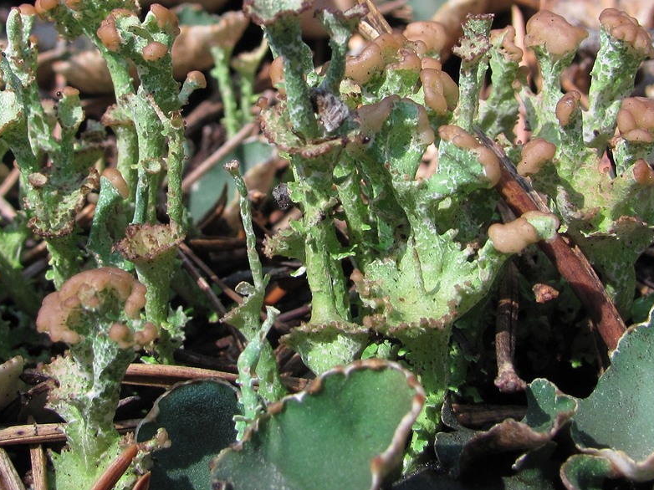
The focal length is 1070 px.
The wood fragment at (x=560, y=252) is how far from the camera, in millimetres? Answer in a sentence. From where the picture was taken, the wood fragment at (x=560, y=252) is about 89 millimetres away.
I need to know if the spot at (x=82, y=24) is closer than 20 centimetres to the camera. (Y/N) Y
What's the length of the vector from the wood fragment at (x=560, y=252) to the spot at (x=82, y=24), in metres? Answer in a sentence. distance from the wood fragment at (x=560, y=252) to the spot at (x=82, y=24) is roughly 0.045 metres
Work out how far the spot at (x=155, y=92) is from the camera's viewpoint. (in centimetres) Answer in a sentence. The spot at (x=155, y=92) sits 9.1 centimetres from the camera.
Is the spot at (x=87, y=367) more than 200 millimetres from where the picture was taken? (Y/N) N
